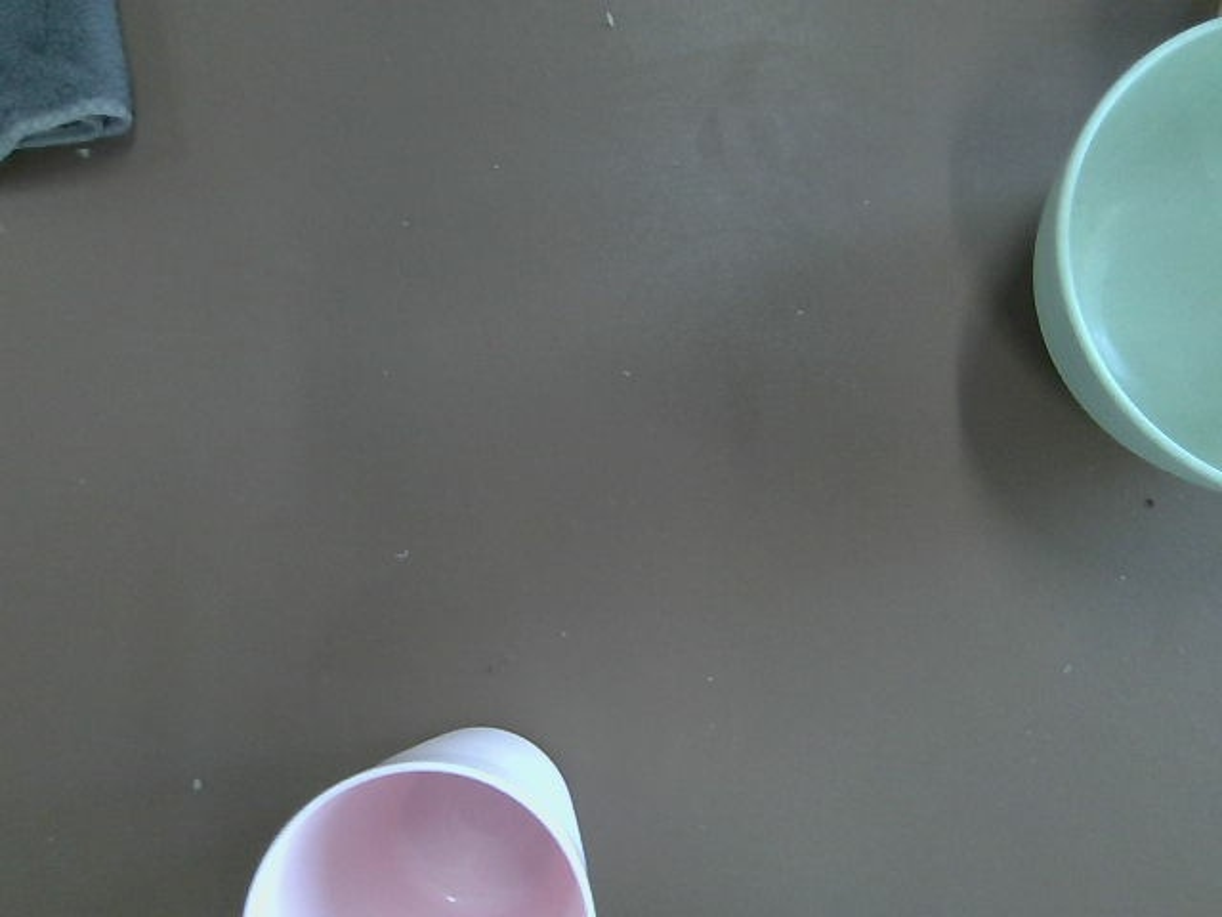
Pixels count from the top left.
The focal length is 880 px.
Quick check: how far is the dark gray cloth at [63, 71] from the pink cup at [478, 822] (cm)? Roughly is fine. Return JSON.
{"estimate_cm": 27}

